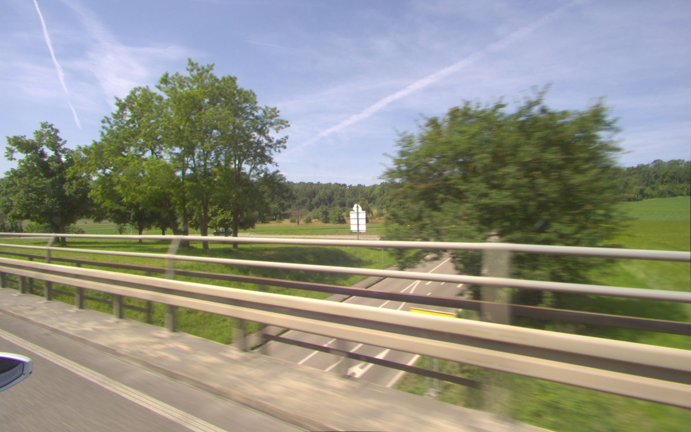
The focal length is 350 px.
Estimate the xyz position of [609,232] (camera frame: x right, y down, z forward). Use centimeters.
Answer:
(797, 30, 1070)

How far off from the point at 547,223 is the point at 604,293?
7.31m

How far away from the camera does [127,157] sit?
31.2 m

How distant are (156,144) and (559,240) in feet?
93.3

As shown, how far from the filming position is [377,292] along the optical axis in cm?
2926

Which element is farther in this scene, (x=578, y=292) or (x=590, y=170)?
(x=578, y=292)

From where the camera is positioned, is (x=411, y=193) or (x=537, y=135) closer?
(x=537, y=135)

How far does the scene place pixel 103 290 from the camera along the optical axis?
5283 millimetres

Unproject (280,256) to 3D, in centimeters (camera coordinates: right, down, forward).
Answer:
(-621, 315, 3369)

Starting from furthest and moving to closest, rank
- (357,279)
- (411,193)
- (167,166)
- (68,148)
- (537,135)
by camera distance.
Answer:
(68,148)
(357,279)
(167,166)
(411,193)
(537,135)

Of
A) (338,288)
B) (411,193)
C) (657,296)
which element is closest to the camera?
(411,193)

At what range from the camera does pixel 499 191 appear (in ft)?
32.9

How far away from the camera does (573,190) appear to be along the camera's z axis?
11.3 m

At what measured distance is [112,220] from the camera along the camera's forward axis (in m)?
46.6

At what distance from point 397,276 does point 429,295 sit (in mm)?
7840

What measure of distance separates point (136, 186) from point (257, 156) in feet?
49.6

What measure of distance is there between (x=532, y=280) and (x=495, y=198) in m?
2.32

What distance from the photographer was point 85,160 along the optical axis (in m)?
31.4

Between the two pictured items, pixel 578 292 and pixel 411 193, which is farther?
pixel 578 292

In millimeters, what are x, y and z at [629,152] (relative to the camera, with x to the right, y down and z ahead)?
(8075, -1914, 10063)

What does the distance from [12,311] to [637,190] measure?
1462 centimetres

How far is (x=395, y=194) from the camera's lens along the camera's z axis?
12.9 meters

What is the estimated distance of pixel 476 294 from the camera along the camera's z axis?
12397 mm
